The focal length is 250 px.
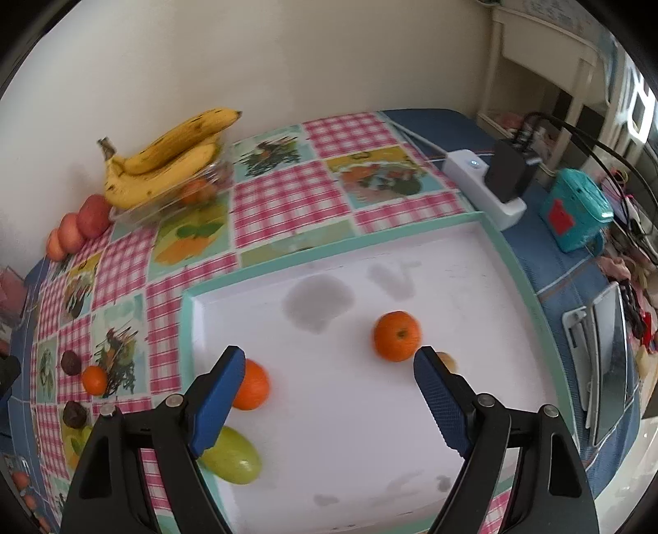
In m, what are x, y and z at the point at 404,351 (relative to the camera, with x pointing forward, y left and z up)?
(0.165, -0.053, -0.048)

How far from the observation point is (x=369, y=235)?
0.208 m

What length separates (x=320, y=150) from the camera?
0.328 metres

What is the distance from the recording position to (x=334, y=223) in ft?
0.816

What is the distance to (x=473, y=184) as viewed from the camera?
0.807 feet

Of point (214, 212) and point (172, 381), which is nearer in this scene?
point (172, 381)

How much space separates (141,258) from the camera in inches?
10.38

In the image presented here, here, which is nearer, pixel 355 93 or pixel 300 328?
pixel 300 328

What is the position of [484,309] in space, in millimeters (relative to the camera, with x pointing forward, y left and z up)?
(195, -141, -25)

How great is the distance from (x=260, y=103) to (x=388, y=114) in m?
0.224

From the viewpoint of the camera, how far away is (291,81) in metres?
0.309

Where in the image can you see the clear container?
(198, 187)

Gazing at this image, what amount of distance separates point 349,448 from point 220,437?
9.3 cm

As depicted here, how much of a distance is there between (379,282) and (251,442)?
17.3 centimetres

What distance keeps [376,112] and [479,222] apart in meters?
0.294

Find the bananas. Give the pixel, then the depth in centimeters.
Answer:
[165, 154], 25.1 centimeters

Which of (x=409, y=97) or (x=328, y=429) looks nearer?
(x=328, y=429)

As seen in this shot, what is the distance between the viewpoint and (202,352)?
0.201 m

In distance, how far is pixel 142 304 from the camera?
0.234m
